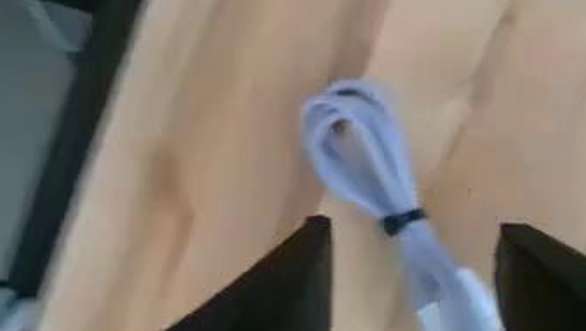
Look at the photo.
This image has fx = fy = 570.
### Estimate depth: pixel (378, 150).
18.0 centimetres

### I need the actual distance from pixel (148, 314) to pixel (240, 323), not the on-screen one.
16.4 centimetres

### Find the depth of pixel (240, 323).
6.8 centimetres

### Has pixel (39, 230) got more than 10 centimetres of space between it and the camera? Write 1 for yes and 0 for no.
1

### Estimate the distance that separates pixel (479, 229) and pixel (79, 164).
15.9 centimetres

### Range to pixel (79, 164)?
23.9 centimetres

### Depth ordering question: pixel (148, 314) in front of pixel (479, 229) relative to the camera? Write 1 for yes and 0 for no.
0

